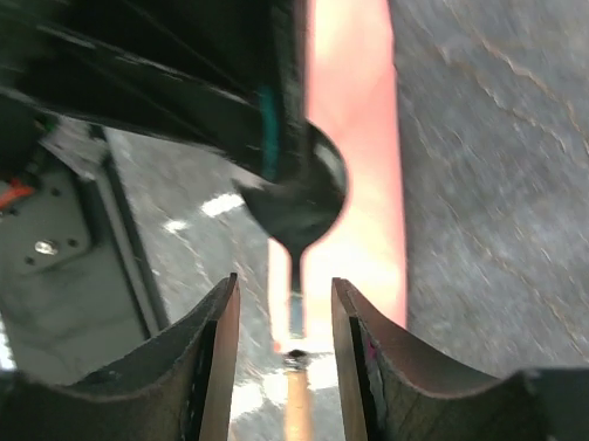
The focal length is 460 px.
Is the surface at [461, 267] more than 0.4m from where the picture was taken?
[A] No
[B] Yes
[A]
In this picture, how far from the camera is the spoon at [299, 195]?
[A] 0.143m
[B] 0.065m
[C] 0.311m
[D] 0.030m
[A]
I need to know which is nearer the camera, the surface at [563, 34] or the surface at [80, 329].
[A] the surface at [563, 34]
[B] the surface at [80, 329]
[A]
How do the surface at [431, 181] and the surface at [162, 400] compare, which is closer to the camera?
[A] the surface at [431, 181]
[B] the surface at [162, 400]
[B]
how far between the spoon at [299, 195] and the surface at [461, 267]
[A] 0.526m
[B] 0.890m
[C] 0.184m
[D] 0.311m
[C]
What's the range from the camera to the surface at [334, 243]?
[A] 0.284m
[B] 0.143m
[A]
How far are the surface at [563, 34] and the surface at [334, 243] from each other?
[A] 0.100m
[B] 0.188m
[B]
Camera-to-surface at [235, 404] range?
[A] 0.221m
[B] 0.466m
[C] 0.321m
[C]
